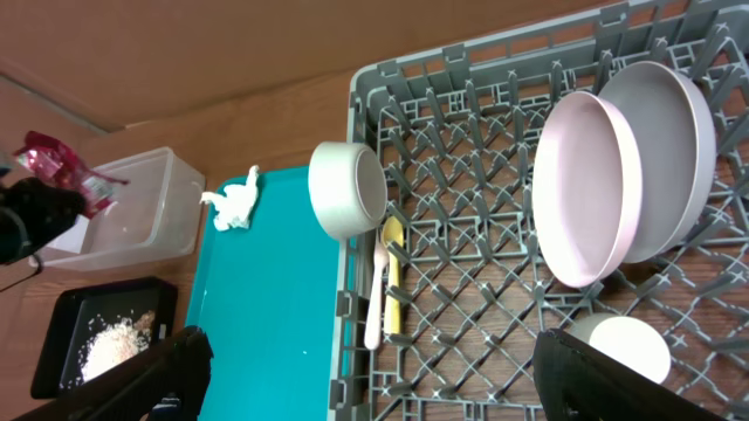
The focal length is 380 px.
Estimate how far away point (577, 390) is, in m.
0.076
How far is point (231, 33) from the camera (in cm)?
65.9
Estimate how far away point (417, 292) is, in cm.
49.4
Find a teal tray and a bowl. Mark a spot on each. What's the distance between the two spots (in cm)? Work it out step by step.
Teal tray: pixel (261, 309), depth ≈ 58.6 cm
Bowl: pixel (657, 97), depth ≈ 32.9 cm
Offset across the image ≈ 49.0 cm
Depth offset = 58.6 - 32.9 = 25.7 cm
Distance = √(offset across the image² + depth offset²) = √(49.0² + 25.7²) = 55.3 cm
